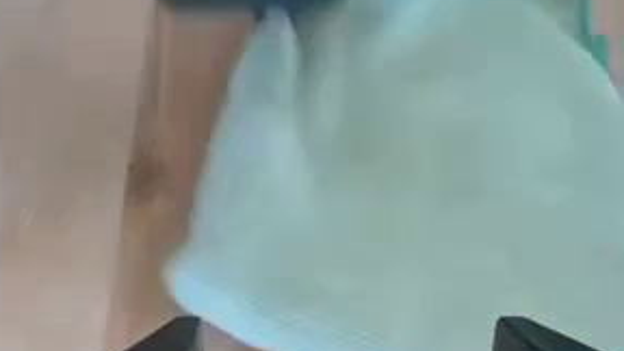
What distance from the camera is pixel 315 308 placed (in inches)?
10.02

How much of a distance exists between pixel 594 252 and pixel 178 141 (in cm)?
17.5

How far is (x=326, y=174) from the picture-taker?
0.278 m

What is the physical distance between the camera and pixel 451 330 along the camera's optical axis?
26.7 cm

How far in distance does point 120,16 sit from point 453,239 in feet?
0.533

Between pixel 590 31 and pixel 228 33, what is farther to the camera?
pixel 590 31

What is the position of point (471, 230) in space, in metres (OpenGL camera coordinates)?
(0.063, -0.022, -0.284)

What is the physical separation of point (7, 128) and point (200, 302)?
9.7 centimetres

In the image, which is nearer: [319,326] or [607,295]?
[319,326]

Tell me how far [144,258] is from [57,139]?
2.20 inches

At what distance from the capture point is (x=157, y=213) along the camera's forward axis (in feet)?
0.861

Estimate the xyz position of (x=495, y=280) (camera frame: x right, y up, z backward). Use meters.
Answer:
(0.072, -0.042, -0.279)

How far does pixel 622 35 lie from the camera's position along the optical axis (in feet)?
1.248

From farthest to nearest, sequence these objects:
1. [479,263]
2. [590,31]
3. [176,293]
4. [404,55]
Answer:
[590,31], [404,55], [479,263], [176,293]

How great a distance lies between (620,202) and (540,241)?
40 mm

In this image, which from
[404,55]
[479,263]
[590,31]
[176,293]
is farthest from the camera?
[590,31]

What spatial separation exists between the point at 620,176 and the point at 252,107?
157 millimetres

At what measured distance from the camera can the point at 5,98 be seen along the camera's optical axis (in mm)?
260

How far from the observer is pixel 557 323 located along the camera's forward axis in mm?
278

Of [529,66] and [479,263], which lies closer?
[479,263]

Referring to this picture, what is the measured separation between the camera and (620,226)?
0.970ft

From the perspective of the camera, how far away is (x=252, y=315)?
0.804ft

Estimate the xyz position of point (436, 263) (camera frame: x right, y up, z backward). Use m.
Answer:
(0.048, -0.035, -0.276)
